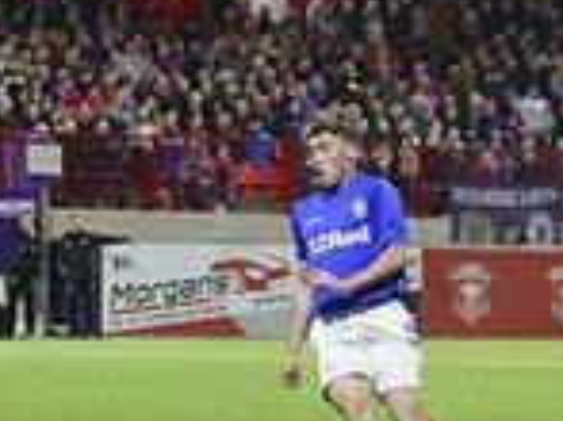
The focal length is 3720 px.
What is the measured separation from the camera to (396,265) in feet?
57.2

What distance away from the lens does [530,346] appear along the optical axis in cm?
5641

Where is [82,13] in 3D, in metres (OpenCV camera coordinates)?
(-3.74, -3.71, 69.83)

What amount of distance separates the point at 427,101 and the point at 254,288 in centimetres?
928

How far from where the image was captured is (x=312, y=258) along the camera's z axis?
17.7 m

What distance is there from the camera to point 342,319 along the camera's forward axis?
696 inches

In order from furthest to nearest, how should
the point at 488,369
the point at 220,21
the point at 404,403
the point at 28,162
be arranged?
the point at 220,21 > the point at 28,162 > the point at 488,369 > the point at 404,403

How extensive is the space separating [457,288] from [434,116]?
7400 mm

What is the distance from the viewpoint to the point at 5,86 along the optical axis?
2471 inches

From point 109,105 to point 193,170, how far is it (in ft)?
9.92

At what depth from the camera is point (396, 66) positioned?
72100 millimetres

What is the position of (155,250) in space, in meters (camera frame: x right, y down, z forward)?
(-2.02, 0.64, 59.35)

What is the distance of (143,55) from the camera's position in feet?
224

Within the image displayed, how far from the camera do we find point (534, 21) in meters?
76.7

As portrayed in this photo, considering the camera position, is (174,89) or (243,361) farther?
(174,89)

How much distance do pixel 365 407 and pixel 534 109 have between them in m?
53.7

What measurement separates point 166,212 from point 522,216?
6735 mm

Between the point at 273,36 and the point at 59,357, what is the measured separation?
25.9 meters

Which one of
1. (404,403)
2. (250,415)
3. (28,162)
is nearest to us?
(404,403)

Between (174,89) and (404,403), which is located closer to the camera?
(404,403)

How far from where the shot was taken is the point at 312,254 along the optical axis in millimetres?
17723

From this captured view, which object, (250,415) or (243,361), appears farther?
(243,361)

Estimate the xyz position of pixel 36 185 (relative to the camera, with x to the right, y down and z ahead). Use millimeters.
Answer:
(-3904, -397, 59212)
